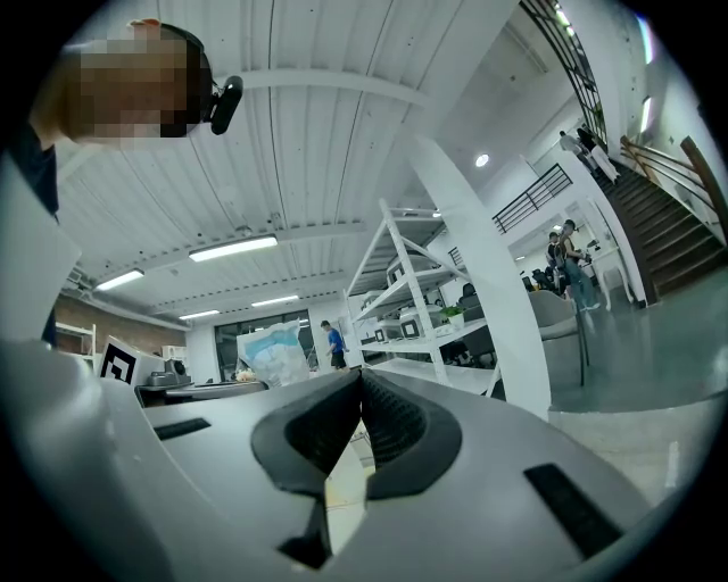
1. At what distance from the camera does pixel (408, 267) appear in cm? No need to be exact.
97
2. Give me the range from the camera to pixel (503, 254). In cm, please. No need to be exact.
90
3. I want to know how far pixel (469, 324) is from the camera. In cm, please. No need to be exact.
110
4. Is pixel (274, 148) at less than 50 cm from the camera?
no
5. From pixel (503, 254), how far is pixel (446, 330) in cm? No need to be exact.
61
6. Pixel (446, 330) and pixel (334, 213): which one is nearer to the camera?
pixel (446, 330)
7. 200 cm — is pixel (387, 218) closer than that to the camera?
yes
